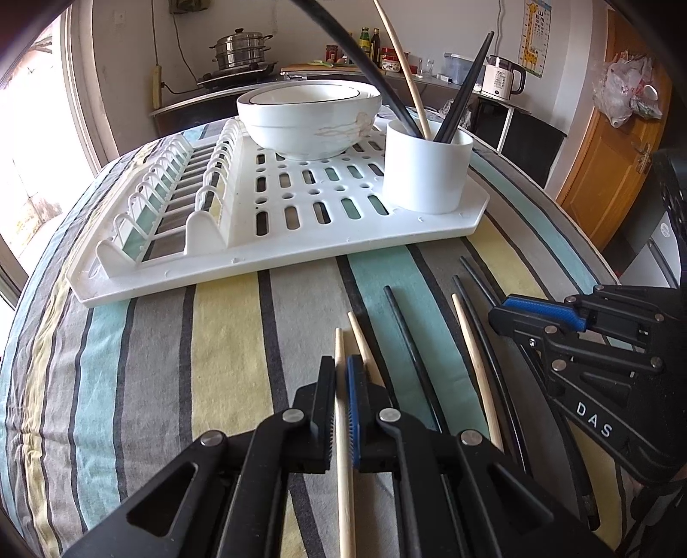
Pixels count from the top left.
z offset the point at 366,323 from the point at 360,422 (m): 0.068
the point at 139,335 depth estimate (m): 0.134
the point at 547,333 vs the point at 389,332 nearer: point at 547,333
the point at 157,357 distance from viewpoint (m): 0.126
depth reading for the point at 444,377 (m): 0.126
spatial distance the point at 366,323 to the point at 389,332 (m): 0.013
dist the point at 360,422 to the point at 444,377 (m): 0.069
